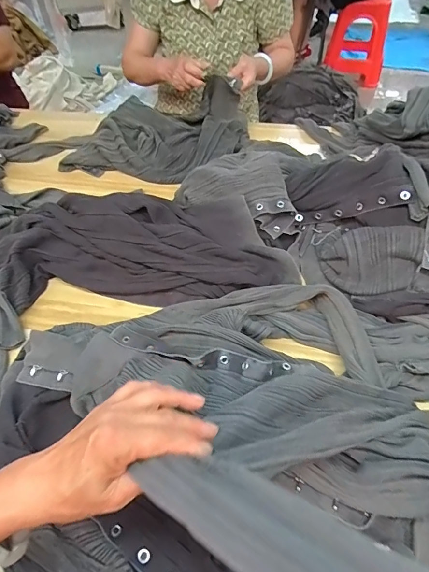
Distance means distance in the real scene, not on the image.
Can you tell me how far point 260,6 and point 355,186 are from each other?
24.46 inches

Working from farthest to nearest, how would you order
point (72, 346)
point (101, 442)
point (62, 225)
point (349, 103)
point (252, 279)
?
point (349, 103)
point (62, 225)
point (252, 279)
point (72, 346)
point (101, 442)

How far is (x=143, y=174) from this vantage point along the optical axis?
0.798 metres

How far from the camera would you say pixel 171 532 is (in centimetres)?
36.6

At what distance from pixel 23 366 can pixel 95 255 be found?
0.671 ft

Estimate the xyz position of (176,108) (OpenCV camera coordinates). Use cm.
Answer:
(-11.2, -51.6, 107.8)

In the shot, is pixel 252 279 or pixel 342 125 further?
pixel 342 125

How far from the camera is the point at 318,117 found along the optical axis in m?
2.051

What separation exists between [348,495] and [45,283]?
53.3 cm

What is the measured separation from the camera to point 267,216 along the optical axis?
1.974 ft

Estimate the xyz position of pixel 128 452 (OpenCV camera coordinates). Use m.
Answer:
(-0.062, 0.120, 0.268)

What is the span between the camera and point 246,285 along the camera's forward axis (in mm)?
564

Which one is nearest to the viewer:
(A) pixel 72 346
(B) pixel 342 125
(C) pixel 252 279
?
(A) pixel 72 346

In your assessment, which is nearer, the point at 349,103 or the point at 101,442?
the point at 101,442

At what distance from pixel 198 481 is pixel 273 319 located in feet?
1.039

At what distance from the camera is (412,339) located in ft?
1.664

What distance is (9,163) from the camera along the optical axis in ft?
2.792

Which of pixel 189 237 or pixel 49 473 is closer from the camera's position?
pixel 49 473

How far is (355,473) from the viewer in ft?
1.244

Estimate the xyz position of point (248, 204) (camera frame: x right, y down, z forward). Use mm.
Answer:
(55, -132, 601)

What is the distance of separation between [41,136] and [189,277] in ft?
2.141

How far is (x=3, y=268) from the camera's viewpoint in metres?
0.589

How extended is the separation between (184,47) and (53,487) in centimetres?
104.3
